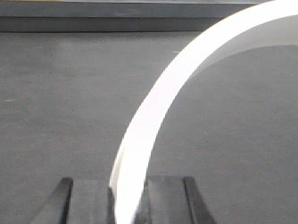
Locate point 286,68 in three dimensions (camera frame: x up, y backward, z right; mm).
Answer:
(91, -935, 281)

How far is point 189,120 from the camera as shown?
2.382ft

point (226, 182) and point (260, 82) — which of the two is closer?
point (226, 182)

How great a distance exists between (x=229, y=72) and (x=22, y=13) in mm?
475

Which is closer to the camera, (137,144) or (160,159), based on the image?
(137,144)

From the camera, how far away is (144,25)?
1.108 metres

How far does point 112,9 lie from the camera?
1.048 meters

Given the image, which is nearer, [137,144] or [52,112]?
[137,144]

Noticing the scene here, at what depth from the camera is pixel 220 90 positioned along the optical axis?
2.712 feet

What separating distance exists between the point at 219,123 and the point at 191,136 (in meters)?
0.068

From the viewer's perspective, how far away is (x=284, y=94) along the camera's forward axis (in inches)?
33.49

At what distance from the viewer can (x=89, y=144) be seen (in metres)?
0.685

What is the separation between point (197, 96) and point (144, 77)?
15.5cm

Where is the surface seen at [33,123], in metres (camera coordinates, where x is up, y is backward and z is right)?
(-0.018, -0.696, -0.181)

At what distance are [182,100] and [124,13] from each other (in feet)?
1.279

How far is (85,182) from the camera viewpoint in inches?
4.51

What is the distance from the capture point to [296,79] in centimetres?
90.5
